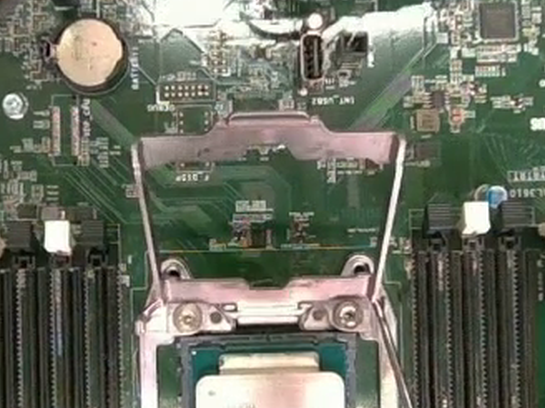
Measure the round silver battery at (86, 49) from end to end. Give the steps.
Actual span: about 2.3 cm
Endpoints: (65, 23), (116, 87)
Apparent span = sqrt((116 - 65)^2 + (87 - 23)^2) = 82 px
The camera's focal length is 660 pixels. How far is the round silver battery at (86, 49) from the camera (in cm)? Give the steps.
Distance from the camera = focal length * actual span / apparent span = 660 * 2.3 / 82 = 18.5 cm
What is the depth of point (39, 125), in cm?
19.8
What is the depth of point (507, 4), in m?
0.197
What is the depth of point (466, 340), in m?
0.193
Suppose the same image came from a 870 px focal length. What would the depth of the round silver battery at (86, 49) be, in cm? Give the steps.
Distance from the camera = focal length * actual span / apparent span = 870 * 2.3 / 82 = 24.4 cm
